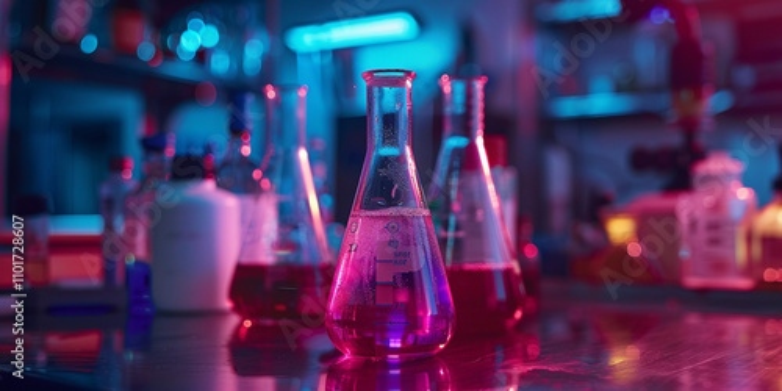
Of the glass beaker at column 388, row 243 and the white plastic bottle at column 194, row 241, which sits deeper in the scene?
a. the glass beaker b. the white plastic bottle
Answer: b
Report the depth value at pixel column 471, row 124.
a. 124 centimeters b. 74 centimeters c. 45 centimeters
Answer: b
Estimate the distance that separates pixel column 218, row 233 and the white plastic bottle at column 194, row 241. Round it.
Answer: 2 centimeters
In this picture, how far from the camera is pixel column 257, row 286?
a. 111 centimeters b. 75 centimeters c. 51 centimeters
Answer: b
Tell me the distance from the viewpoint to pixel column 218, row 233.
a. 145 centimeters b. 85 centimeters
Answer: b
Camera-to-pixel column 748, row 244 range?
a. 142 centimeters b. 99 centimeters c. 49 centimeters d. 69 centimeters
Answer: b
